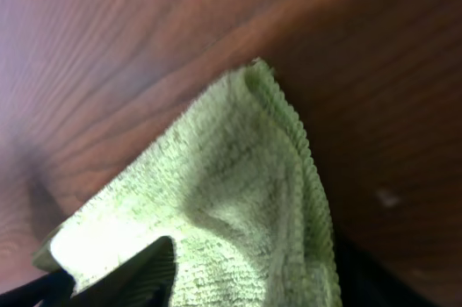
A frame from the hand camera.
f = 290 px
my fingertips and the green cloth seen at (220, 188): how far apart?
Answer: 29 millimetres
